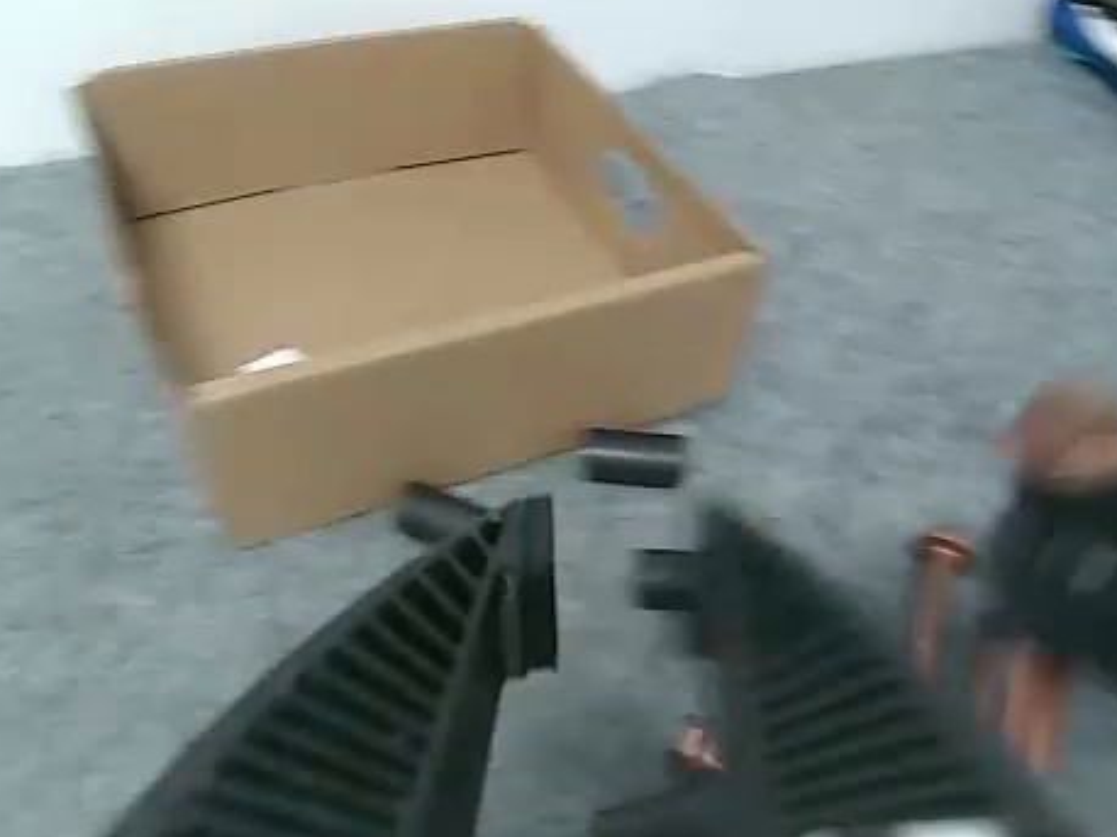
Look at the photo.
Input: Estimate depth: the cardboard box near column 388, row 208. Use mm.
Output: The cardboard box near column 388, row 208 sits about 481 mm away.
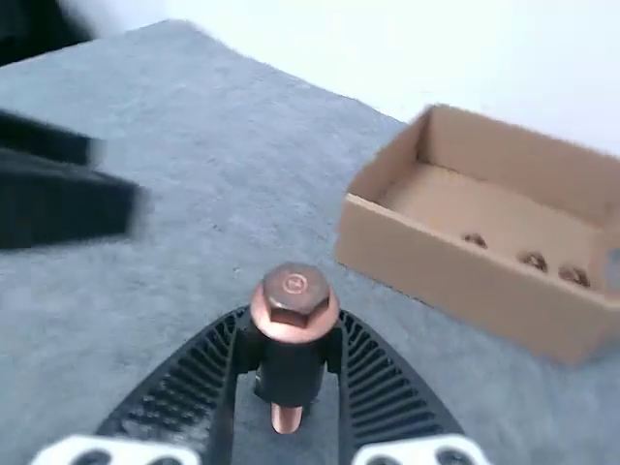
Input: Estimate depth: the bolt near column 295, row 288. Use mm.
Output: The bolt near column 295, row 288 sits about 112 mm away.
